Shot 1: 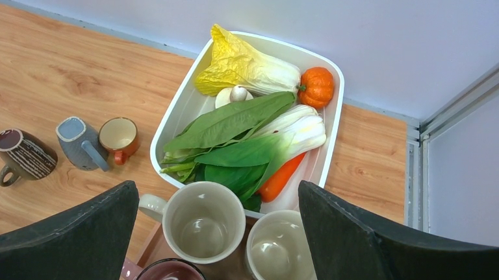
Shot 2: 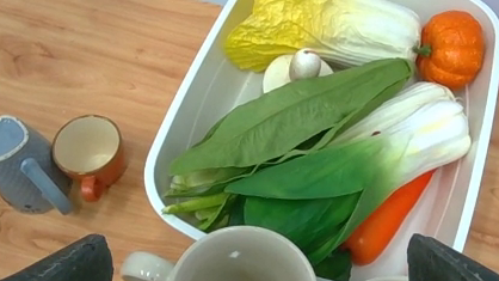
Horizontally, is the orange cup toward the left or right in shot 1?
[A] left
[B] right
A

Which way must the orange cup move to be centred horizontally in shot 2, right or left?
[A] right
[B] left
A

